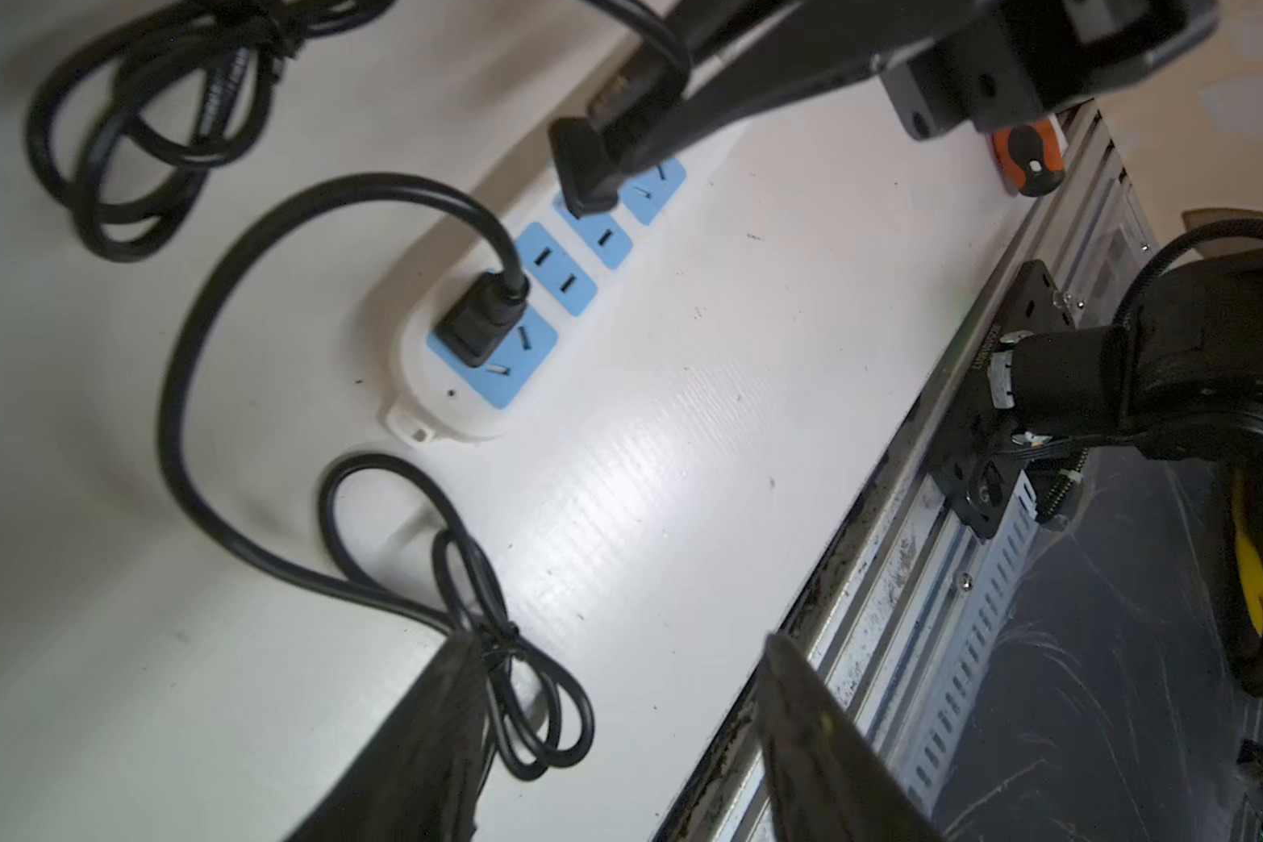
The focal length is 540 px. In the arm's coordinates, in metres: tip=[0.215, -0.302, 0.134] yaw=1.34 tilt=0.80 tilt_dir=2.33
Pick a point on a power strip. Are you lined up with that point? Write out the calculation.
Power strip: pixel (459, 403)
Spot straight below the gripper: (470, 563)
Offset right in the image ≈ -0.011 m
Offset up in the image ≈ 0.050 m
Image right, in the arm's axes = (cos(yaw), sin(yaw)) = (cos(1.34), sin(1.34)) = (0.229, 0.973)
Image up, in the arm's axes = (-sin(yaw), cos(yaw)) = (-0.973, 0.229)
Move = offset right · image right + offset up · image up = -0.011 · (0.229, 0.973) + 0.050 · (-0.973, 0.229) = (-0.051, 0.001) m
Target = tip + move = (0.215, -0.302) + (-0.051, 0.001) = (0.164, -0.301) m
Distance to move = √((-0.051)² + 0.001²) = 0.051 m
Lined up (within 0.02 m)? 0.051 ≥ 0.02, so no
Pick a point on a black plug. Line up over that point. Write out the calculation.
Black plug: pixel (486, 312)
Spot straight below the gripper: (470, 563)
Offset right in the image ≈ -0.006 m, ignoring height (the point only appears right of the landing spot because of the viewpoint)
Offset up in the image ≈ 0.075 m
Image right, in the arm's axes = (cos(yaw), sin(yaw)) = (cos(1.34), sin(1.34)) = (0.229, 0.973)
Image up, in the arm's axes = (-sin(yaw), cos(yaw)) = (-0.973, 0.229)
Move = offset right · image right + offset up · image up = -0.006 · (0.229, 0.973) + 0.075 · (-0.973, 0.229) = (-0.074, 0.011) m
Target = tip + move = (0.215, -0.302) + (-0.074, 0.011) = (0.141, -0.291) m
Distance to move = √((-0.074)² + 0.011²) = 0.075 m
Lined up to begin with (within 0.02 m)? 0.075 ≥ 0.02, so no
